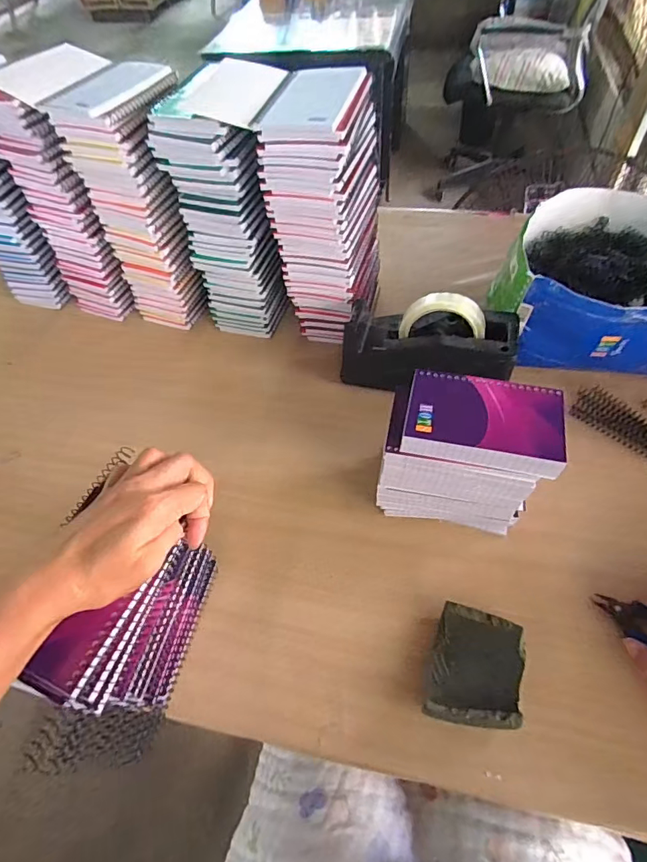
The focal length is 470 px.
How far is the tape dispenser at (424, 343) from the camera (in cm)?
54.6
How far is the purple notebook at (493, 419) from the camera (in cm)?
40.3
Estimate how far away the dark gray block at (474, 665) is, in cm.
38.6
